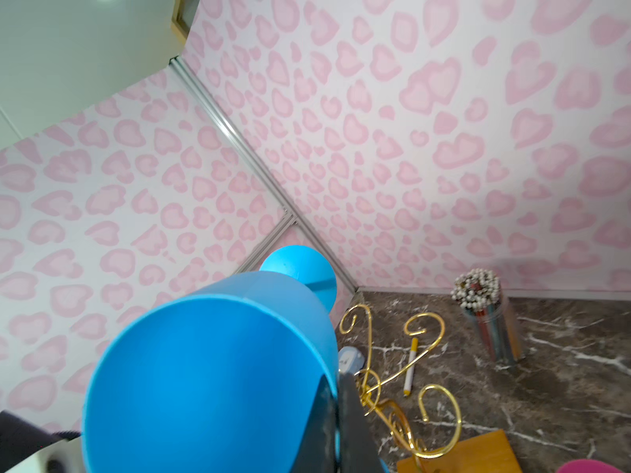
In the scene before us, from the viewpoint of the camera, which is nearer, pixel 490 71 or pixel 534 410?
pixel 490 71

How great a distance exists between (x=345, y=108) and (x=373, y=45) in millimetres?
139

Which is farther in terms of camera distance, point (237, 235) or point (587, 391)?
point (237, 235)

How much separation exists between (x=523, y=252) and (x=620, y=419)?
301mm

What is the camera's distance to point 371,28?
48.0 centimetres

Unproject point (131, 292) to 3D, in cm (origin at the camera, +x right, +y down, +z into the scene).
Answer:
(-47.2, 13.6, 72.3)

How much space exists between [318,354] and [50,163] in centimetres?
87.8

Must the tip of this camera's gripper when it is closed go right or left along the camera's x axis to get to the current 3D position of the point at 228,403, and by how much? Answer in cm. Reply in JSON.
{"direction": "left", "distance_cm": 4.6}

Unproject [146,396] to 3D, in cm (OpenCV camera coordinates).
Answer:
(-6.3, 5.6, 10.4)

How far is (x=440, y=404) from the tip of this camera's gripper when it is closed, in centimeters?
60.5

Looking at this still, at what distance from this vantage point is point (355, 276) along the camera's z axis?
106.9cm

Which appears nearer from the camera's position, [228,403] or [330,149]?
[228,403]

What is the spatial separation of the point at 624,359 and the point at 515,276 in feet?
0.766

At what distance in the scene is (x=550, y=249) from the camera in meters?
0.522

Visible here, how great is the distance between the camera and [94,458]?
0.082 meters

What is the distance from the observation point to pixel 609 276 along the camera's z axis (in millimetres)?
485

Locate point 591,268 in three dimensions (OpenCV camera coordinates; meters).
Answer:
(0.560, 0.061, 0.495)

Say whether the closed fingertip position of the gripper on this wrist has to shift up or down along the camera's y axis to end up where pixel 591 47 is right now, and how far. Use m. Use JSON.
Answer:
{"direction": "up", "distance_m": 0.288}

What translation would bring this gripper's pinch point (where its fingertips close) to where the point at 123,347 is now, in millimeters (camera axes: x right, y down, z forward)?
(-70, -16, -1)

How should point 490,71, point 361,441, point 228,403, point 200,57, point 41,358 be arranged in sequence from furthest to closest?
point 200,57 → point 41,358 → point 490,71 → point 228,403 → point 361,441

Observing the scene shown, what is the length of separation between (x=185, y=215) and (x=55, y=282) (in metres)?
0.307

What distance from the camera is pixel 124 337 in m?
0.090

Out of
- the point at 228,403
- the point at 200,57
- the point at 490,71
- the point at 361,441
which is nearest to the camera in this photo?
the point at 361,441

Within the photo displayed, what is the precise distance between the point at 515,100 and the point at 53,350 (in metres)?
1.038

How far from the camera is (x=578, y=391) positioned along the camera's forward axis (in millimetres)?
418

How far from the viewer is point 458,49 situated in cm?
41.8

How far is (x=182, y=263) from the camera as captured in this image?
795 millimetres
